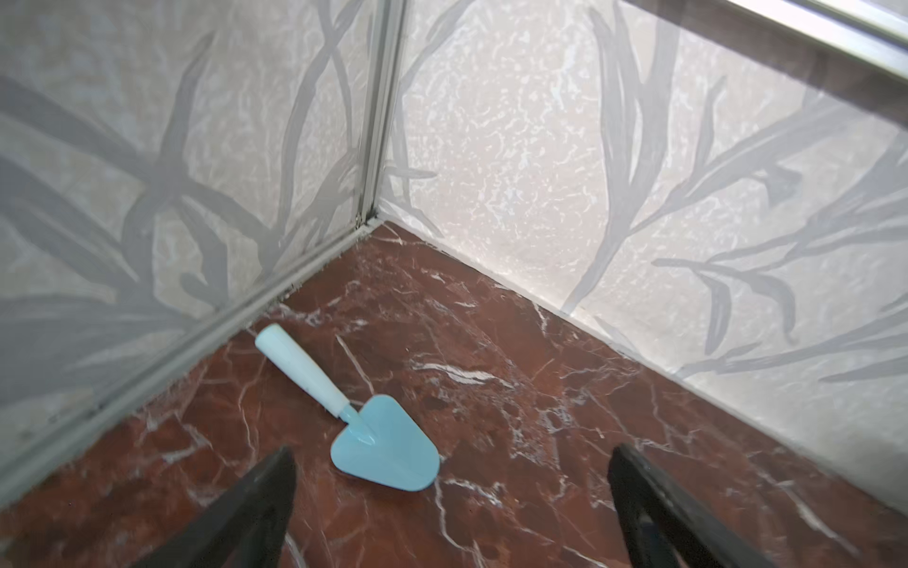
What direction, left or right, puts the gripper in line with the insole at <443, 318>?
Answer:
No insole in view
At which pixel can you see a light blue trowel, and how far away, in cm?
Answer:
<383, 452>, 28 centimeters
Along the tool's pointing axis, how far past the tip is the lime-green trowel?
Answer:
Lime-green trowel not visible
